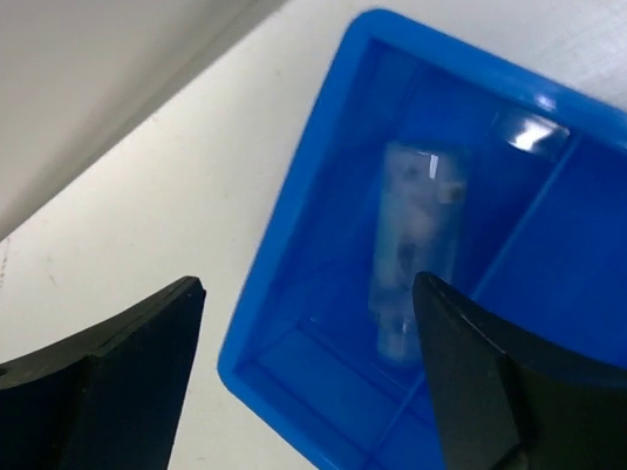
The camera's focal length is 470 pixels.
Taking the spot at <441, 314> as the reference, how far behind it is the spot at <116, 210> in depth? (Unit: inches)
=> 11.0 inches
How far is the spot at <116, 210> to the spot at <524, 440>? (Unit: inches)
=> 15.2 inches
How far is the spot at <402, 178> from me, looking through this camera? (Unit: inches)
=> 8.4 inches
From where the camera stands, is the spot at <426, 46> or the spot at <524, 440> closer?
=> the spot at <524, 440>
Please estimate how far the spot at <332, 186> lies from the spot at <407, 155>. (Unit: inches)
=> 1.5 inches
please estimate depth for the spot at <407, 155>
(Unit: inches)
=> 8.3 inches
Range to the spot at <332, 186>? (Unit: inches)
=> 8.3 inches
